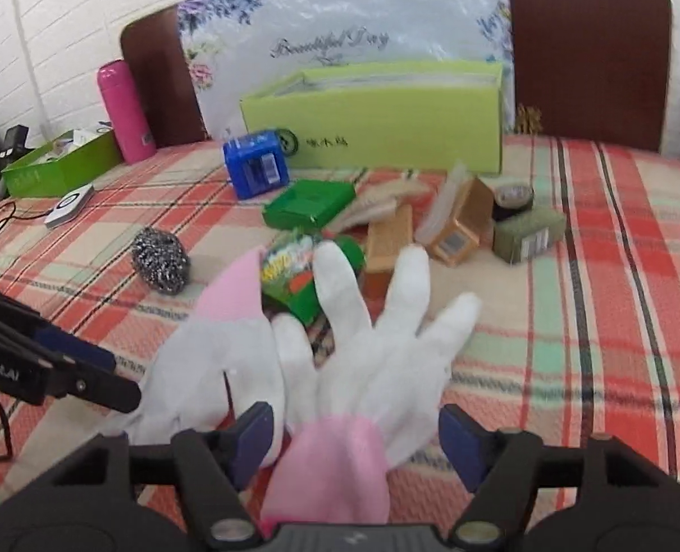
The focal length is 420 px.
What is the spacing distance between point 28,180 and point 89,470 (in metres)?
0.831

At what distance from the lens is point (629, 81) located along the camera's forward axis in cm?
38.5

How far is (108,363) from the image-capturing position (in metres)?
0.226

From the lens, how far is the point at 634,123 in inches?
16.22

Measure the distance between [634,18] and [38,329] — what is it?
64.8 cm

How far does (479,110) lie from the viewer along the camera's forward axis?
349 mm

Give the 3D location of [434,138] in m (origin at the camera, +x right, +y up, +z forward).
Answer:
(0.090, 0.135, 0.385)

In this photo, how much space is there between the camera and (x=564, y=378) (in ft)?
0.643

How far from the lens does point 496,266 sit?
282 millimetres

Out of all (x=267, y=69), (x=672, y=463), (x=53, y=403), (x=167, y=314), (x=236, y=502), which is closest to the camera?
(x=236, y=502)

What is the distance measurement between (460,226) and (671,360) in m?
0.166

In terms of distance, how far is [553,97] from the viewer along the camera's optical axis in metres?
0.445

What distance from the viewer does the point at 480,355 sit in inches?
8.66

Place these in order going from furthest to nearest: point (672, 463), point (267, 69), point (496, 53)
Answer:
1. point (267, 69)
2. point (496, 53)
3. point (672, 463)

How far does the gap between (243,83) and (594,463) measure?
2.137ft

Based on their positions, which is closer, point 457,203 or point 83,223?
point 457,203

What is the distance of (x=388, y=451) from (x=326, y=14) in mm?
535

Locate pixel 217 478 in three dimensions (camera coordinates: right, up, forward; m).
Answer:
(-0.023, -0.038, 0.069)

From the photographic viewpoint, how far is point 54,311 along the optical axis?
0.325 meters

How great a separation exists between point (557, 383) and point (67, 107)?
1.060 m

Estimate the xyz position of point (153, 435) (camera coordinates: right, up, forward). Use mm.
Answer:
(-94, -78, 182)

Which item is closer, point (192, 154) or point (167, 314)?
point (167, 314)

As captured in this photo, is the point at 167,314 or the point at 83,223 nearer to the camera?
the point at 167,314
